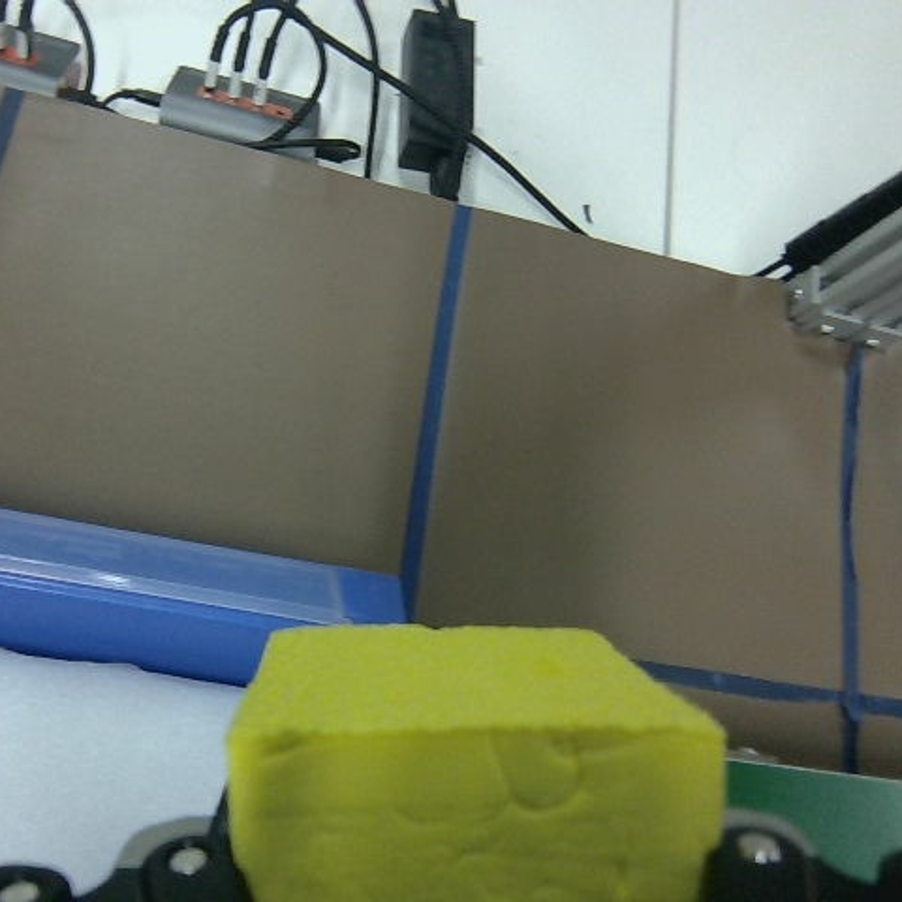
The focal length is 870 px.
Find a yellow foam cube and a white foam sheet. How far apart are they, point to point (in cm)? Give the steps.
Yellow foam cube: at (416, 762), depth ≈ 10.3 cm
White foam sheet: at (6, 756), depth ≈ 32.9 cm
Gap across the image ≈ 16.4 cm
Depth gap = 32.9 - 10.3 = 22.6 cm
Straight-line distance = sqrt(gap across the image^2 + depth gap^2) = sqrt(16.4^2 + 22.6^2) = 27.9 cm
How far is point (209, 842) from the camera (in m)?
0.110
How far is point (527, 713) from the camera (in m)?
0.106
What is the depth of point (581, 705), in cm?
10.9
